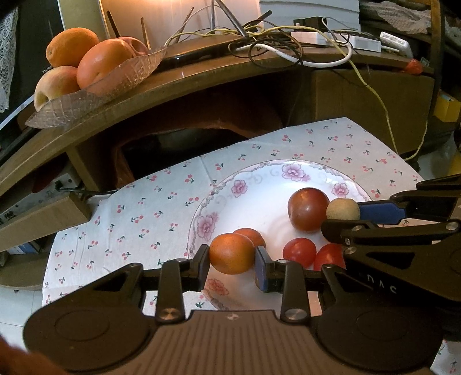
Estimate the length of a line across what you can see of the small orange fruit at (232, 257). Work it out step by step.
Physical size ≈ 2.9 cm
Endpoints: (232, 233), (232, 274)
Apparent size = 274 - 233 = 41 px
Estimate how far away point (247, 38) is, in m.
0.346
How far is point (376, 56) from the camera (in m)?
0.284
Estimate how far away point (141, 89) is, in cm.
23.9
